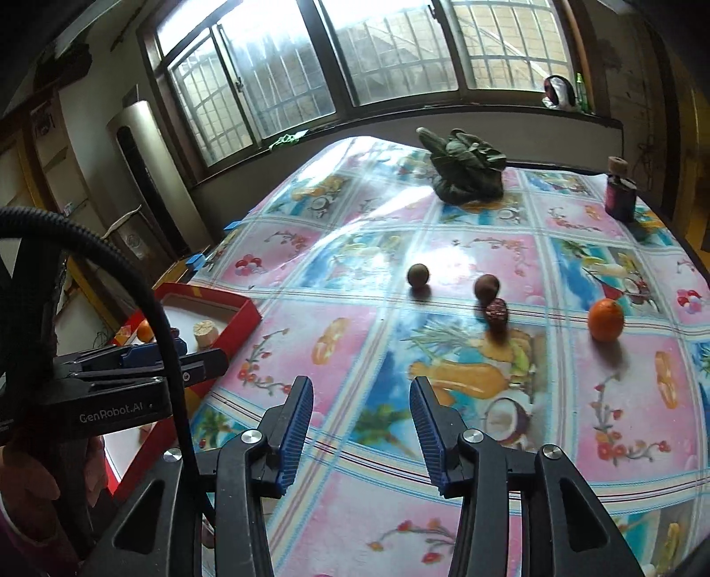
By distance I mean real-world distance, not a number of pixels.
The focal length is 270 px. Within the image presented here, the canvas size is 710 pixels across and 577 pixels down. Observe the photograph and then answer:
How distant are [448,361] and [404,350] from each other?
0.04 meters

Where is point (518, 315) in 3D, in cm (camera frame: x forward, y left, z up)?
(20.1, -13.5, 0.0)

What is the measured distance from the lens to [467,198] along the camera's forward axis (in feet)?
1.23

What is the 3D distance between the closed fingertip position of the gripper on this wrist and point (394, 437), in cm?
5.9

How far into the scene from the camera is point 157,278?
1.48 meters

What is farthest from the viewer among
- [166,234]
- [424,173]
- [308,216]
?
[166,234]

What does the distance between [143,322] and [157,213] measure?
5.642 feet

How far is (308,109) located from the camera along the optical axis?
129.0 cm

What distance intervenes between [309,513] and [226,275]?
0.36 meters

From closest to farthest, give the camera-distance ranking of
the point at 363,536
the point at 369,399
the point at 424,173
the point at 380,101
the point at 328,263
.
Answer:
the point at 363,536, the point at 369,399, the point at 328,263, the point at 424,173, the point at 380,101

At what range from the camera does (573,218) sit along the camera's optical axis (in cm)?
27.7

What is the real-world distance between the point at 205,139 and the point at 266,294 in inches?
85.59

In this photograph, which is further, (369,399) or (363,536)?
(369,399)

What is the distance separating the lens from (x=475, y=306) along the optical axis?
222 millimetres

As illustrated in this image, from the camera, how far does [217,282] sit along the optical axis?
0.39 meters

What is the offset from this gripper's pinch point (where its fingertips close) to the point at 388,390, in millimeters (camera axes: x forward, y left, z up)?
(61, -21, -17)

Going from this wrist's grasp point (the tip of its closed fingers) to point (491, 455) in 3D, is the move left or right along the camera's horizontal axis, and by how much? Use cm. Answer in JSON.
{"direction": "right", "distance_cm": 3.7}

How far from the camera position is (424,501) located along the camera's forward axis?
5.02 inches

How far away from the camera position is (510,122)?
81.6 centimetres

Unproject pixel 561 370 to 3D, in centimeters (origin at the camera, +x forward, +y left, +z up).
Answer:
(15.5, -14.7, -3.9)

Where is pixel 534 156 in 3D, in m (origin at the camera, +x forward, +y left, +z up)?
(0.873, -0.787, 0.708)

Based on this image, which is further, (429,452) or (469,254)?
(469,254)

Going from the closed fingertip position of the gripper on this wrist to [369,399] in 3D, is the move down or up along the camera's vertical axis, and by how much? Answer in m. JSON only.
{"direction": "down", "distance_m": 0.023}

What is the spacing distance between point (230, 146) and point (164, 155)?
1.715 ft

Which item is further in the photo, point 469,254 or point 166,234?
point 166,234

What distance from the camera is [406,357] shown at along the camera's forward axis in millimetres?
207

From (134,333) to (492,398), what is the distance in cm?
50.1
